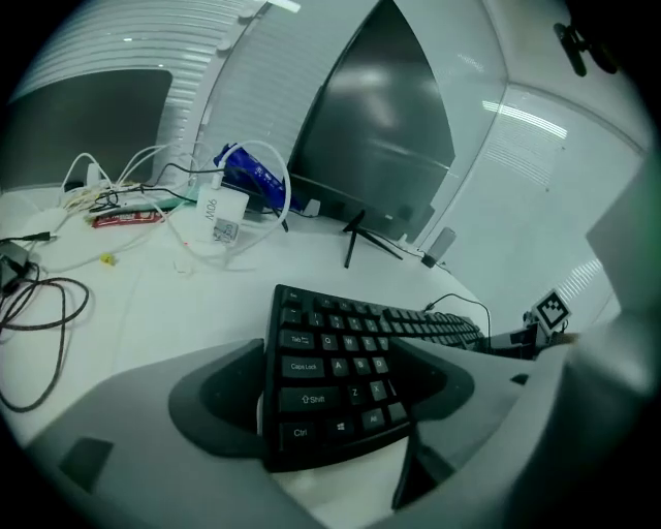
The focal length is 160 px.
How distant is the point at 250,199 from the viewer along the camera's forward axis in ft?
0.786

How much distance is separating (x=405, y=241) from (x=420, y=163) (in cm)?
51.8

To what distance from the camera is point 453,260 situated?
2.788 ft

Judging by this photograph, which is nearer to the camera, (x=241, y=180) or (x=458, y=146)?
(x=241, y=180)

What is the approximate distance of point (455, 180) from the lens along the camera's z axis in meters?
0.736

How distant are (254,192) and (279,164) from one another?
0.603ft

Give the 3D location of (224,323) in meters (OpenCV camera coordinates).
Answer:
(-0.096, 0.054, 0.120)

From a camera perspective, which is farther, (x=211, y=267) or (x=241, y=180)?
(x=241, y=180)

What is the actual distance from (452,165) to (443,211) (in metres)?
0.321

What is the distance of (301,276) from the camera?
22.4cm

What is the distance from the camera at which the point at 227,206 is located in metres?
0.132

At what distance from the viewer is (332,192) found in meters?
0.232

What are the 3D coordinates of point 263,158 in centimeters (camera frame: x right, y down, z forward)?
(-17.1, -27.0, 33.5)

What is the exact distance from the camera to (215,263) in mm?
165

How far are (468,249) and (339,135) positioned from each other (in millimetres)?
1038

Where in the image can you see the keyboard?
[341, 363]

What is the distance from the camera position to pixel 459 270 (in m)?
0.821

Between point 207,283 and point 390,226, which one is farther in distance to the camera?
point 390,226
